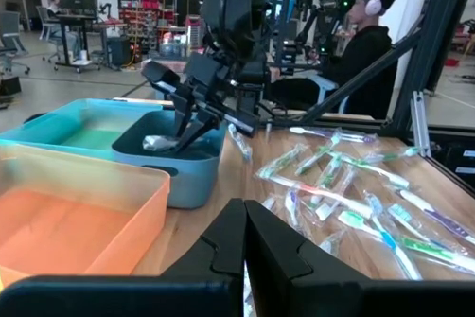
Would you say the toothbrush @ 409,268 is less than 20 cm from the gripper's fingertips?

No

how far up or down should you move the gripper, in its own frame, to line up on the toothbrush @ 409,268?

Down 15.5 cm

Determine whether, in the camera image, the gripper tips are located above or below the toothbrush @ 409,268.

Above

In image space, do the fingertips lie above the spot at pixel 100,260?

Yes

